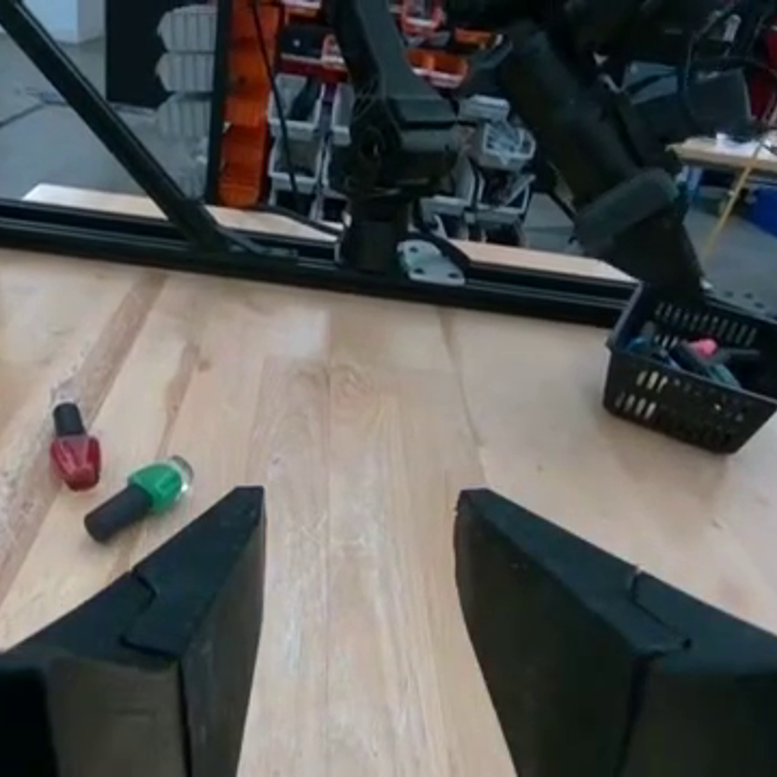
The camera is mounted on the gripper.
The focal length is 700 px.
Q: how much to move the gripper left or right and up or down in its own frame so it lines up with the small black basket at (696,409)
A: 252 mm to the right, 113 mm down
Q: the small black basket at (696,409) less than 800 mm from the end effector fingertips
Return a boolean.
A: True
